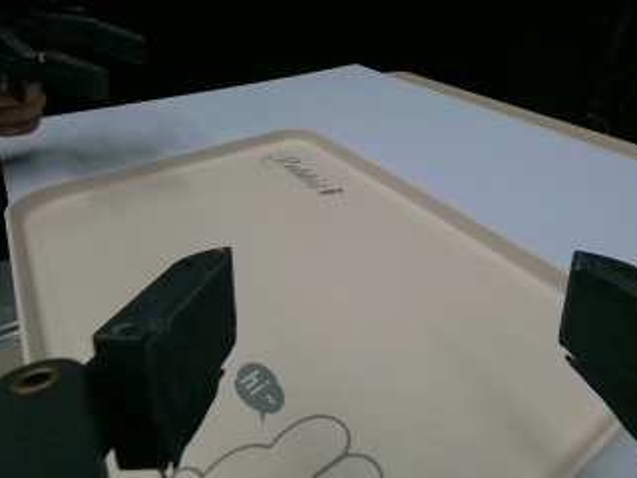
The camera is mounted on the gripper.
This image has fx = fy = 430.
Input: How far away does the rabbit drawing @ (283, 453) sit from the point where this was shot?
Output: Approx. 7.2 in
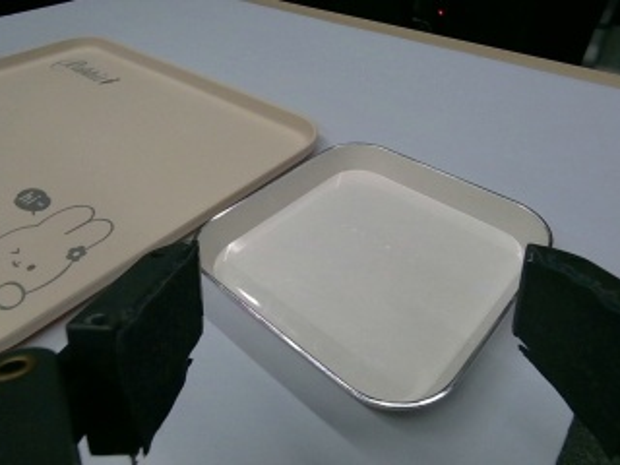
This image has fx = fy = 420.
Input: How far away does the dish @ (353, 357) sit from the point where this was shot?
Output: Approx. 7.6 in
